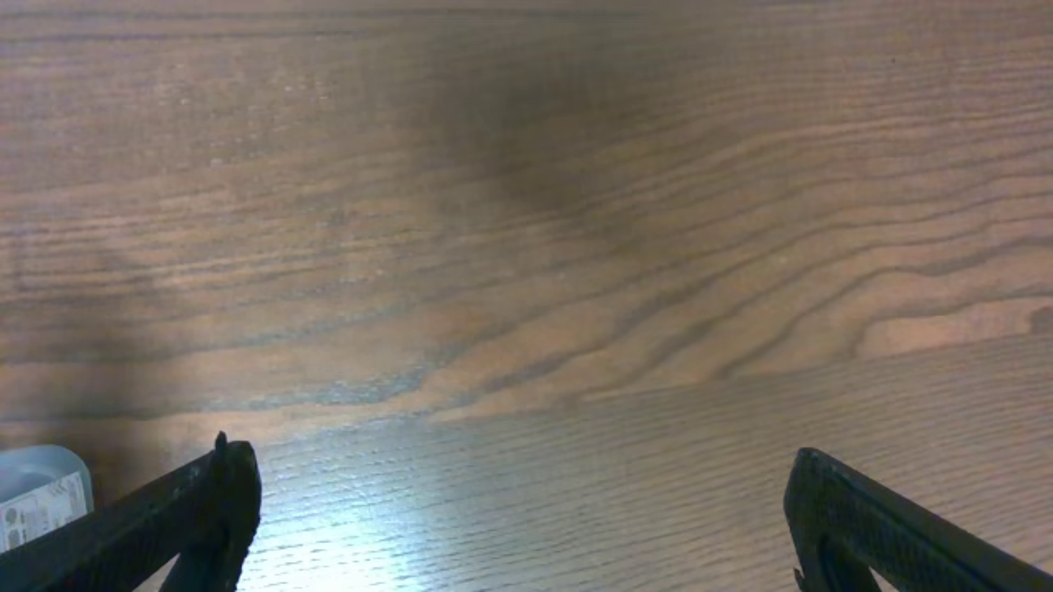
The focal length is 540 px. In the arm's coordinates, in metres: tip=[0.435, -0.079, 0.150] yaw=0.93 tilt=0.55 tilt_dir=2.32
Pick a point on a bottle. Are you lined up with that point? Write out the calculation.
Bottle: at (45, 479)
Where the gripper would land: (486, 405)
Error right in the image ≈ -0.189 m
Error up in the image ≈ -0.031 m
Image right, in the arm's axes = (cos(yaw), sin(yaw)) = (cos(0.93), sin(0.93)) = (0.598, 0.802)
Image up, in the arm's axes = (-sin(yaw), cos(yaw)) = (-0.802, 0.598)
Move = error right × image right + error up × image up = -0.189 × (0.598, 0.802) + (-0.031) × (-0.802, 0.598) = (-0.088, -0.170) m
New position = tip + move = (0.435, -0.079) + (-0.088, -0.170) = (0.347, -0.249) m
Distance to move = √((-0.088)² + (-0.170)²) = 0.191 m
Lined up (within 0.02 m)? 0.191 ≥ 0.02, so no
